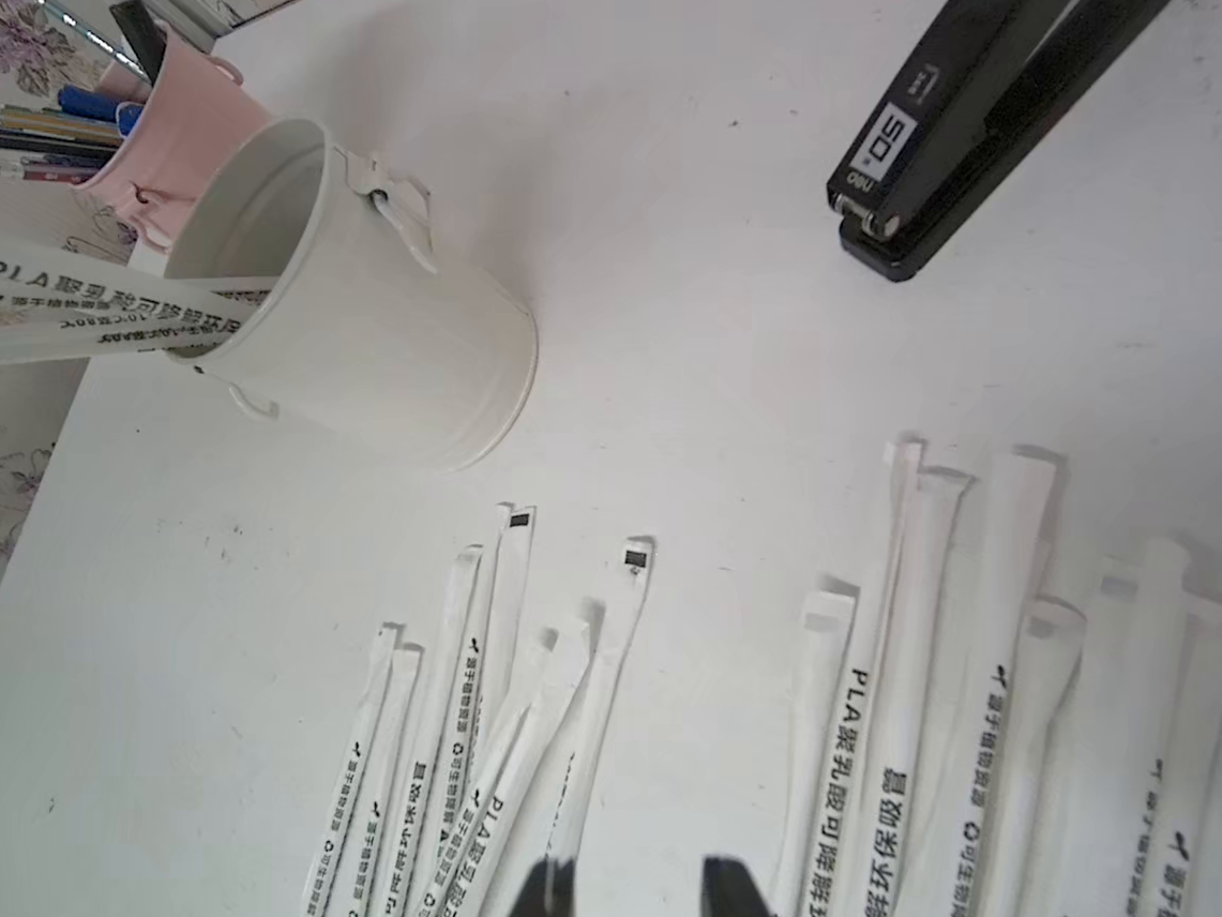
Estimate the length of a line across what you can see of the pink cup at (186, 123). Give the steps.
True span ≈ 9.6 cm
Edge pixels: (123, 220), (227, 62)
Span in pixels = √((227 − 123)² + (220 − 62)²) = 189 px
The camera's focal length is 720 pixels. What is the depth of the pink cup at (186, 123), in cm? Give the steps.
Distance = focal length × true span / span in pixels = 720 × 9.6 / 189 = 36.6 cm
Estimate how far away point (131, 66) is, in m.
0.395
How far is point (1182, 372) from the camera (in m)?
0.196
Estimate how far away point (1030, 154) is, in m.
0.235
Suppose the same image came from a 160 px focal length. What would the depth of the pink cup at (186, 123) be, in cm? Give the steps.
Distance = focal length × true span / span in pixels = 160 × 9.6 / 189 = 8.1 cm
